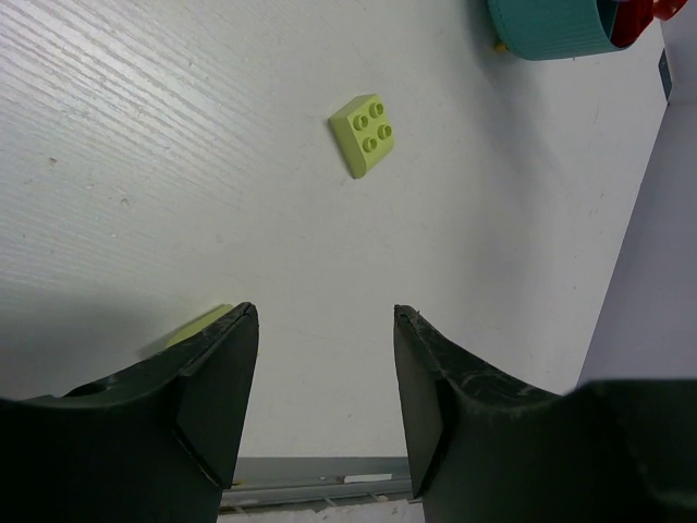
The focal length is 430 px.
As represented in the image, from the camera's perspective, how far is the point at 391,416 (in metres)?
0.395

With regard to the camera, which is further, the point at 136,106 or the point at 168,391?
the point at 136,106

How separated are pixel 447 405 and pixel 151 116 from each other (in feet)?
0.665

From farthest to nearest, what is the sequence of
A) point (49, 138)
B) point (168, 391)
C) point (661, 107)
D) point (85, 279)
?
point (661, 107)
point (85, 279)
point (49, 138)
point (168, 391)

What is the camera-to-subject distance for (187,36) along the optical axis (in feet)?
0.702

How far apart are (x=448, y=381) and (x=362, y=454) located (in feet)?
1.093

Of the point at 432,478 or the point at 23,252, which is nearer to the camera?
the point at 432,478

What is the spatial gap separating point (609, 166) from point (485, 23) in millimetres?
387

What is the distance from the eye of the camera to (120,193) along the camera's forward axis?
20.8 centimetres

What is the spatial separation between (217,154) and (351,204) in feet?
0.350

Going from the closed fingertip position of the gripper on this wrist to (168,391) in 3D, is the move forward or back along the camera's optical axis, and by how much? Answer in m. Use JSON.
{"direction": "back", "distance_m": 0.075}

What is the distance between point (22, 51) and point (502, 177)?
1.304 ft

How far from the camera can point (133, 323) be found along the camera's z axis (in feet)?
0.738

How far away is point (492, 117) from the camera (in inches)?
15.97

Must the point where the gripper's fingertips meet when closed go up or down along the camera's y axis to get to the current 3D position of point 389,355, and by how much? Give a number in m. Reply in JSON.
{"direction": "down", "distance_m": 0.062}

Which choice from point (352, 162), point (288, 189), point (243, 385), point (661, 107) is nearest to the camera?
point (243, 385)

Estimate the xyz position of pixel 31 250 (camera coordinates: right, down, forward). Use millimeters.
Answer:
(-138, -7, 189)

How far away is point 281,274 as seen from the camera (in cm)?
28.1

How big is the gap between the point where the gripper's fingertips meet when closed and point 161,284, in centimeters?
12.3

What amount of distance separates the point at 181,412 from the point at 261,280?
0.645ft

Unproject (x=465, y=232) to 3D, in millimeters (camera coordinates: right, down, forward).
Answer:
(121, -32, 414)

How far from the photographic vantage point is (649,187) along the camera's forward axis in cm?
79.4

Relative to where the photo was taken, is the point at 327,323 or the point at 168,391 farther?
the point at 327,323

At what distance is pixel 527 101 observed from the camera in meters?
0.441

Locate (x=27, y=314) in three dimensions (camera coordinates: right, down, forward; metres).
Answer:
(-0.143, 0.022, 0.193)

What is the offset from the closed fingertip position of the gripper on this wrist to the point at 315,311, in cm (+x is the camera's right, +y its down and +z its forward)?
(-1.3, 1.6, 15.8)

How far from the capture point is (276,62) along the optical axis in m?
0.248
